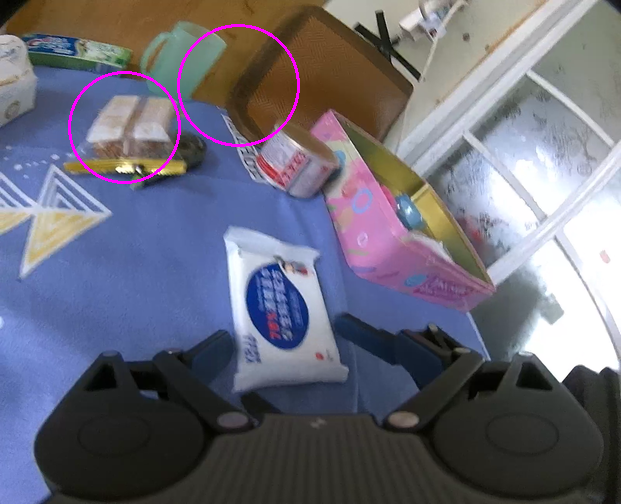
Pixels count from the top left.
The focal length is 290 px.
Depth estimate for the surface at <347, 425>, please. 2.3 inches
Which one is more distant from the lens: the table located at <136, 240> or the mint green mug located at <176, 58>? the mint green mug
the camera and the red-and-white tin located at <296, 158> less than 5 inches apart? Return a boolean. false
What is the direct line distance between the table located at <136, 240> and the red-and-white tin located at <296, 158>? 7.0 inches
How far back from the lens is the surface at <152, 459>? 1.7 inches
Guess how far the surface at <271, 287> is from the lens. 7.1 inches
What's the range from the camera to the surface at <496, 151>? 21.7 inches
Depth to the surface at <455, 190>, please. 25.0 inches
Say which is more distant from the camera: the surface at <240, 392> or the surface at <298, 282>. the surface at <298, 282>
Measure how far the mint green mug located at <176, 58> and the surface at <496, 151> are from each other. 26.3 inches
